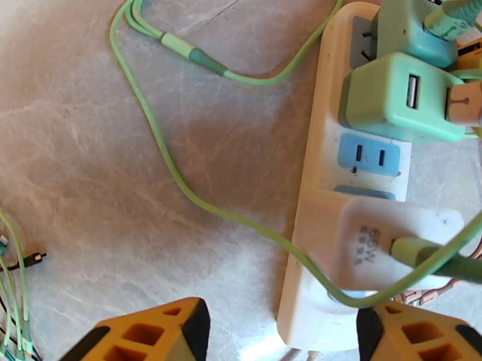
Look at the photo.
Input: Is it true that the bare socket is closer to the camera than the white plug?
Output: no
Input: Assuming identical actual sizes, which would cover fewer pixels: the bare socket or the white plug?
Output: the bare socket
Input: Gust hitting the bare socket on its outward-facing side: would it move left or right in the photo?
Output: left
